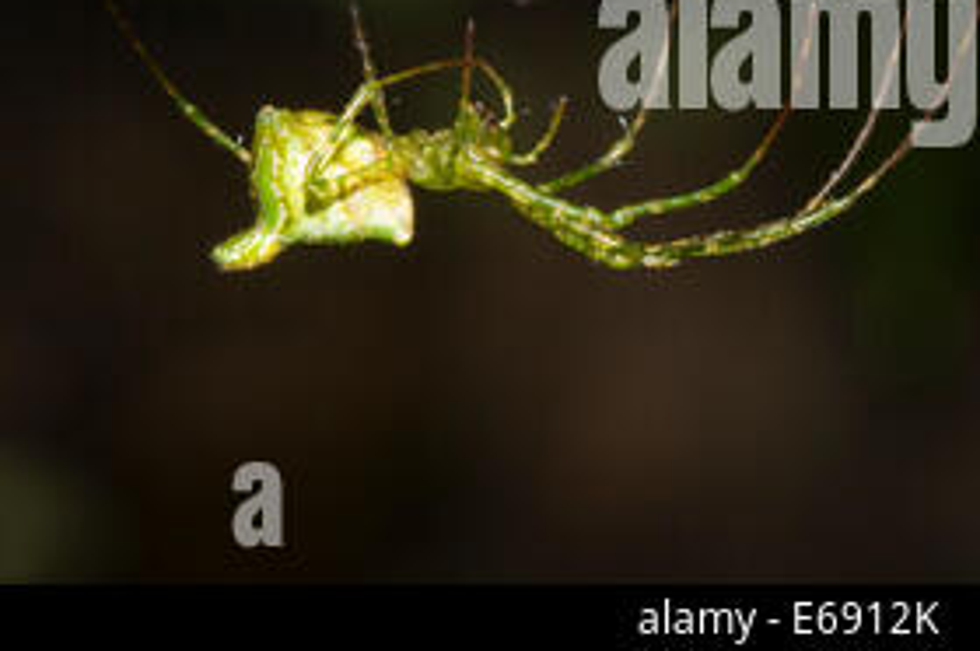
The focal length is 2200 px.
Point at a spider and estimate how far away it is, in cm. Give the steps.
Pixel: (463, 159)
Edges: (169, 96), (855, 201)
Span in pixels = √((855 - 169)² + (201 - 96)²) = 694 px
Real span ≈ 2.0 cm
Depth = focal length × real span / span in pixels = 2200 × 2.0 / 694 = 6.3 cm
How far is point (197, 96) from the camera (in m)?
0.085
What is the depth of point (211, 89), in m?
0.085
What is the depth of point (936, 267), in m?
0.085
